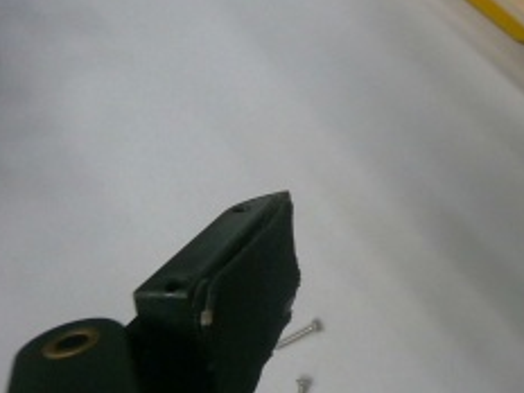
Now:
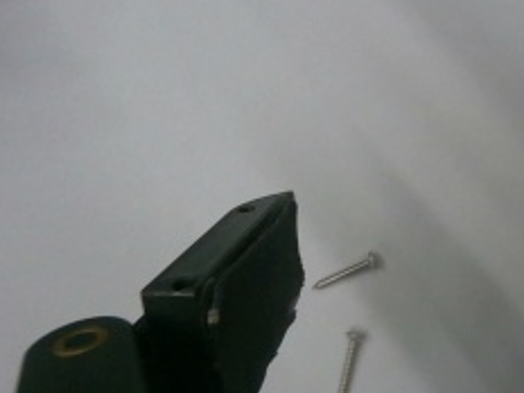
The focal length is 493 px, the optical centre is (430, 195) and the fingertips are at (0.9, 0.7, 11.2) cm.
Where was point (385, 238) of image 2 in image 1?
[325, 308]
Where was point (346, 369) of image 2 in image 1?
out of view
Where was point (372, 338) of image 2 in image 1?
[318, 383]
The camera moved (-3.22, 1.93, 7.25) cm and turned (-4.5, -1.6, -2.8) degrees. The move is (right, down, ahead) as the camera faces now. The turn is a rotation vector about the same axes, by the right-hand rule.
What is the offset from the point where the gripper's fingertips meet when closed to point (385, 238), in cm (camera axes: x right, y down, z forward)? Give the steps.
Match in image 1: (325, 308)
Lens distortion: small
Corrected for the turn = (325, 308) rotated by (4.5, 1.6, 2.8) degrees = (336, 263)
Parallax in x = 336 - 385 = -49 px
Pixels from centre = 336 - 430 = -94 px
Depth = (focal length * move right - pixels from centre * move ahead) / parallax = (493 * (-3.22) - (-94) * 7.25) / (-49) = (-1587.46 - (-681.5)) / (-49) = -905.96 / (-49) = 18.5 cm
Right of the camera = (x - centre x) * depth / focal length = (385 - 430) * 18.5 / 493 = -1.7 cm
Down from the camera = (y - centre y) * depth / focal length = (238 - 195) * 18.5 / 493 = 1.6 cm
From the fingertips = (right, down, depth) - fingertips = (-1.7, 1.6, 18.5) - (0.9, 0.7, 11.2) = (-2.6, 0.9, 7.3) cm
If I closed now, would that point be between the fingertips? no
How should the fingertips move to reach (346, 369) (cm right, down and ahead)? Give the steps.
Match in image 1: out of view, so can't triangulate
Estimated depth: about 16.9 cm
Right of the camera = (x - centre x) * depth / focal length = (346 - 430) * 16.9 / 493 = -2.9 cm
Down from the camera = (y - centre y) * depth / focal length = (369 - 195) * 16.9 / 493 = 6.0 cm
From the fingertips = (right, down, depth) - fingertips = (-2.9, 6.0, 16.9) - (0.9, 0.7, 11.2) = (-3.8, 5.3, 5.7) cm
If I closed now, would that point be between the fingertips? no
